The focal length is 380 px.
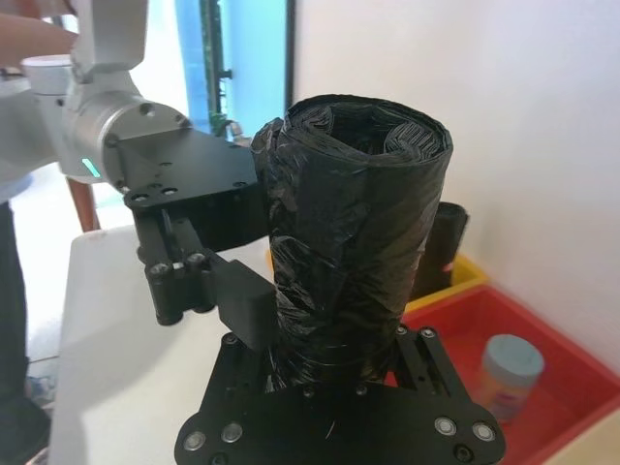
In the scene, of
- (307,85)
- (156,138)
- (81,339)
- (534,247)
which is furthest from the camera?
(307,85)

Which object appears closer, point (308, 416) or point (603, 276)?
point (308, 416)

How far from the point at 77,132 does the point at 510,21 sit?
1.403 feet

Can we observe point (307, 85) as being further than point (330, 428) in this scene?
Yes

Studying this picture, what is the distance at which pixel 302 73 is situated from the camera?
0.886 m

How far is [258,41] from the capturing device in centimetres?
120.1

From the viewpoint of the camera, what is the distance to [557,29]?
36.2cm

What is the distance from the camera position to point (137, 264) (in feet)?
1.924

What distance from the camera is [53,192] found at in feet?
8.025

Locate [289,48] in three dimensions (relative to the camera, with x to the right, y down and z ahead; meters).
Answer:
(-0.053, -0.429, 0.887)

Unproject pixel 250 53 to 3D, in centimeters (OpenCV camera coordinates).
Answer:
(-20.9, -60.6, 128.8)

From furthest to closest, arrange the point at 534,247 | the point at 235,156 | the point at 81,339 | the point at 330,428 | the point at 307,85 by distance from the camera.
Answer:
the point at 307,85 → the point at 81,339 → the point at 534,247 → the point at 235,156 → the point at 330,428

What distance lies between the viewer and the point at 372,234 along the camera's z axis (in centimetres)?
9.1

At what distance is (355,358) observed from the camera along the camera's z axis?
12.1 cm

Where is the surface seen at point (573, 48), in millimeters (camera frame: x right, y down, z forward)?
(245, -171, 352)

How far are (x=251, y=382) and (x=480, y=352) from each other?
1.349ft

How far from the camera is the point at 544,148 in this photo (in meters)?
0.397

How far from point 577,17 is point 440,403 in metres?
0.400

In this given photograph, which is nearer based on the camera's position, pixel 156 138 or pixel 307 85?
pixel 156 138

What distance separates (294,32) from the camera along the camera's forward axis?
87.0 cm

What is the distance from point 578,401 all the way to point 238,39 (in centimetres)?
144.1

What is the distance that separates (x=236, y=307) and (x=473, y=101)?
45.5 centimetres

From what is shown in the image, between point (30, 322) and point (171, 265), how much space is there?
188.8cm
